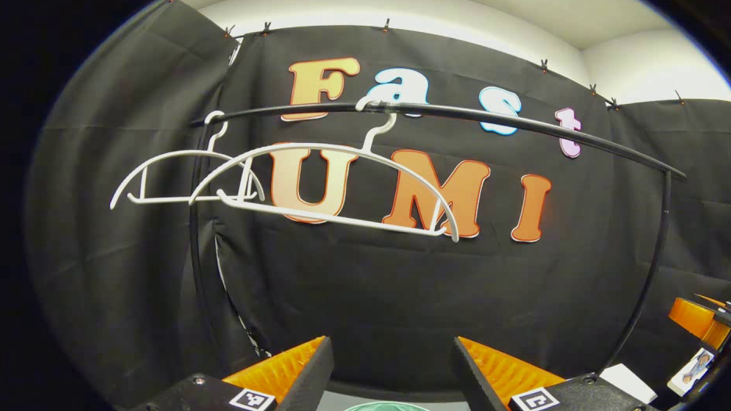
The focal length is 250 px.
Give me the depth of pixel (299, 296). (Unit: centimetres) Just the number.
95
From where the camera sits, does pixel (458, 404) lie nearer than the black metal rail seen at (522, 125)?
nope
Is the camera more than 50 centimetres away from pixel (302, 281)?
yep
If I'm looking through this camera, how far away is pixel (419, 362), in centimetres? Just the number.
91
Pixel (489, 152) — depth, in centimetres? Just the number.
85
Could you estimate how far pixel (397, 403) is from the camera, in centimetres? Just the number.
55
